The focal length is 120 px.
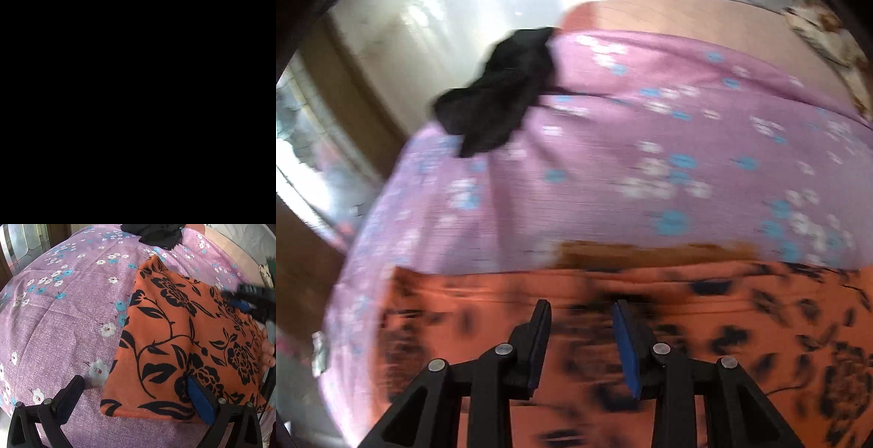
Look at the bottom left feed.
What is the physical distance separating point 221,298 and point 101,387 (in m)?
0.289

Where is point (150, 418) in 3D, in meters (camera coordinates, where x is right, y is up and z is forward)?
(0.010, -0.064, 0.076)

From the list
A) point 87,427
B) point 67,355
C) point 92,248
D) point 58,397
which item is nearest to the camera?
point 58,397

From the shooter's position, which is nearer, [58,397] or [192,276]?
[58,397]

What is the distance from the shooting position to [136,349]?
0.102 meters

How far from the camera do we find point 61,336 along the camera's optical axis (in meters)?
0.126

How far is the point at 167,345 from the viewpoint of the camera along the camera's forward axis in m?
0.107

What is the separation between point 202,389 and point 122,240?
481 mm

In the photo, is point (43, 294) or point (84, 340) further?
point (43, 294)

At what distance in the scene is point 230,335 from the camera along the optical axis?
0.152 metres

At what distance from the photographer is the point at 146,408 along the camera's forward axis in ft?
0.256

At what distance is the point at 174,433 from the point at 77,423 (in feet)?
0.346

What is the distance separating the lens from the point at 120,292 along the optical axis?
17.8 centimetres

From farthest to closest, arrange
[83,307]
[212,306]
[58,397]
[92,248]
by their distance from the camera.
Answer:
[92,248]
[212,306]
[83,307]
[58,397]

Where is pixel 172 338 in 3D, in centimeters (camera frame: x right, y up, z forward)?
(3.3, -0.2, 11.1)

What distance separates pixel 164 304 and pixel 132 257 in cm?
21.3

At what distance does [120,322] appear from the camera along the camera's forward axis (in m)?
0.149

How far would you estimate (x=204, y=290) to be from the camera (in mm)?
214

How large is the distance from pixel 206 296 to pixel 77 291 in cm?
24.0

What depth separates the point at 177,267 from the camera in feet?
0.887

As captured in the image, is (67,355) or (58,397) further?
(67,355)

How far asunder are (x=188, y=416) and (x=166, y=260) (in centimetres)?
35.5

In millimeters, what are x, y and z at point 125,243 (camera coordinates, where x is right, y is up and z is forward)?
(-40, 321, 315)
